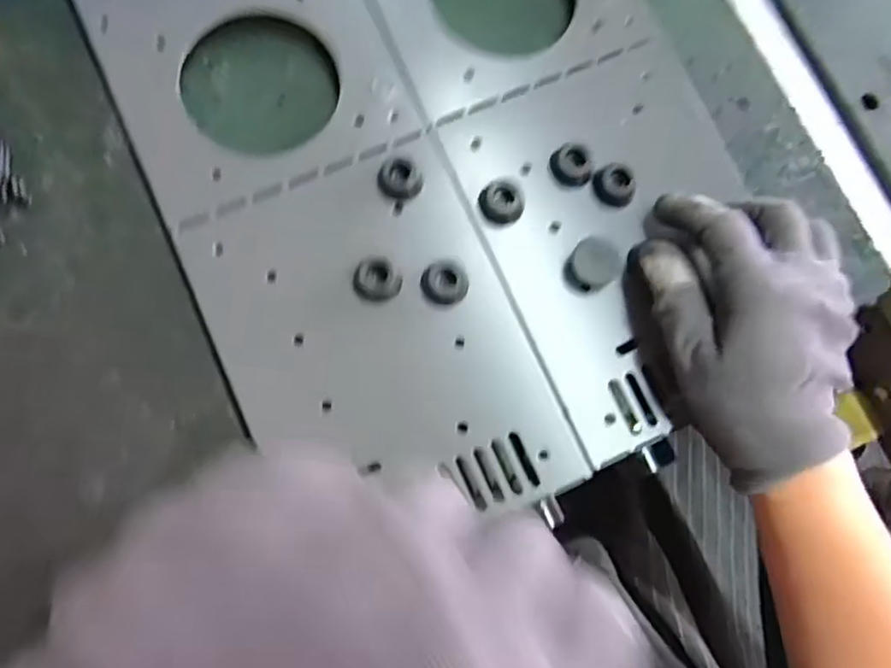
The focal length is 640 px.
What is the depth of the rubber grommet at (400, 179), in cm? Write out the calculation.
Edges: (377, 179), (423, 179)
True span ≈ 2.5 cm
Span in the image = 423 - 377 = 46 px
Depth = focal length × true span / span in the image = 640 × 2.5 / 46 = 34.8 cm
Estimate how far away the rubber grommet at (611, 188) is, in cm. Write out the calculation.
Edges: (614, 163), (614, 207)
True span ≈ 2.4 cm
Span in the image = 207 - 163 = 44 px
Depth = focal length × true span / span in the image = 640 × 2.4 / 44 = 34.9 cm
